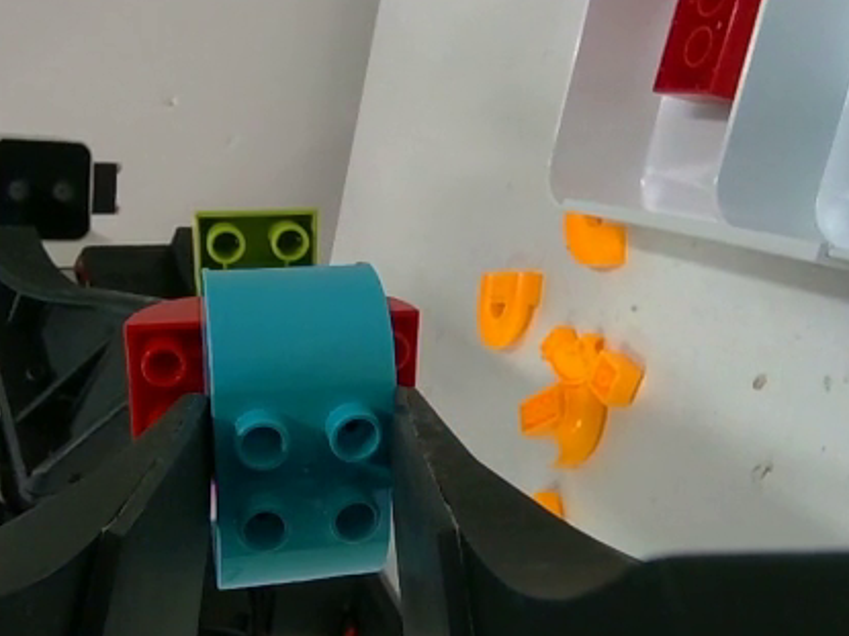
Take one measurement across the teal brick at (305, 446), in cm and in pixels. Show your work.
Physical size ≈ 5.7 cm
Endpoints: (296, 268), (312, 581)
Size in pixels = sqrt((312 - 296)^2 + (581 - 268)^2) = 313 px
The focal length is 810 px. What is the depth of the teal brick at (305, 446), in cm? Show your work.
Distance = focal length * physical size / size in pixels = 810 * 5.7 / 313 = 14.8 cm
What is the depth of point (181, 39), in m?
0.75
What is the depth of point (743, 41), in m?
0.25
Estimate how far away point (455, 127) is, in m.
0.51
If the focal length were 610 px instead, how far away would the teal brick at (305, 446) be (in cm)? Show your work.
Distance = focal length * physical size / size in pixels = 610 * 5.7 / 313 = 11.1 cm
